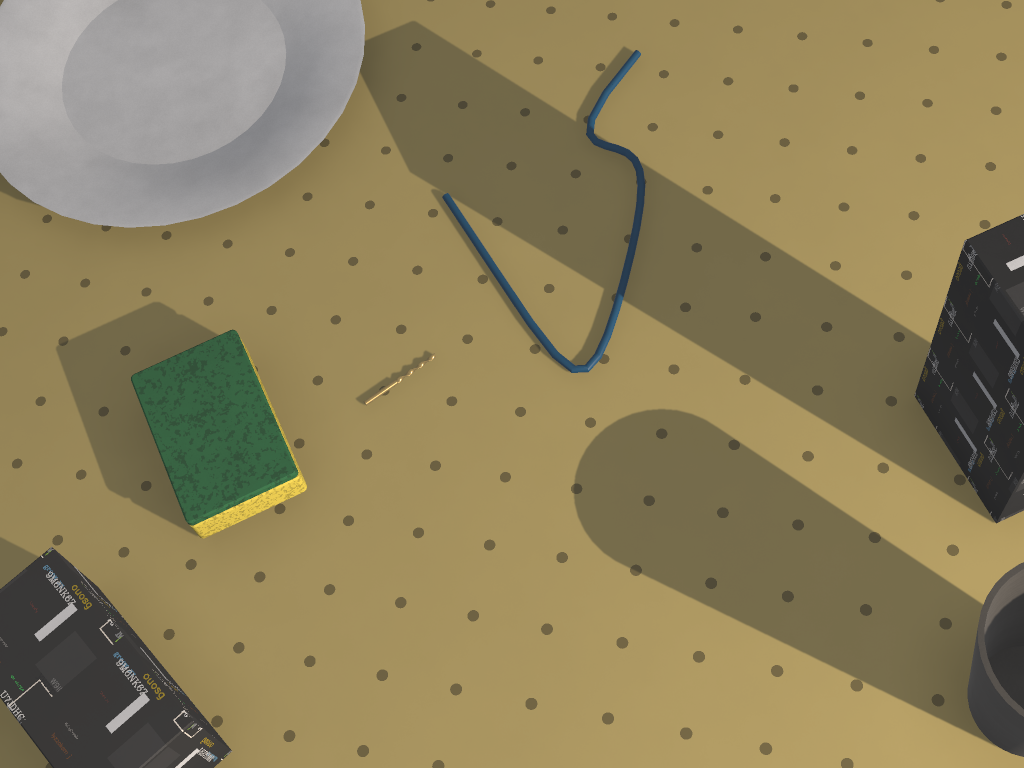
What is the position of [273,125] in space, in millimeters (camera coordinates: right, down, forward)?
(-156, -169, 972)

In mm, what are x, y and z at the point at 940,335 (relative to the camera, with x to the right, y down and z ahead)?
(223, -25, 775)

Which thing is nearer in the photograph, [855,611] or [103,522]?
[855,611]

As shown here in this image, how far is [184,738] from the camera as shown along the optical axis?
74.7 centimetres

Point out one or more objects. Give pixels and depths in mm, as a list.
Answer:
- sponge (217, 434): 857 mm

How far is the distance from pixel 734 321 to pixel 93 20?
0.50 meters

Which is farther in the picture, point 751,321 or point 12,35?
point 12,35

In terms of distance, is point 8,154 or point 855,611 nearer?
point 855,611

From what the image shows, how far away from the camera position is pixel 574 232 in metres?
0.92

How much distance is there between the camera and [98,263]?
3.117 ft

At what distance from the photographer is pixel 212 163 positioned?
0.96 m

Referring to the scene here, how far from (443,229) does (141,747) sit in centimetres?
36.7

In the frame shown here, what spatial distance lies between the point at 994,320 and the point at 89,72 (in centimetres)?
62.8

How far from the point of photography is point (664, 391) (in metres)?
0.87

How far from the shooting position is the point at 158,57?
1012 mm

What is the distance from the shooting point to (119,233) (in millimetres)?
958

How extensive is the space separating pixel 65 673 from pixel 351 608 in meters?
0.16

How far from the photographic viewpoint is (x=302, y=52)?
996mm
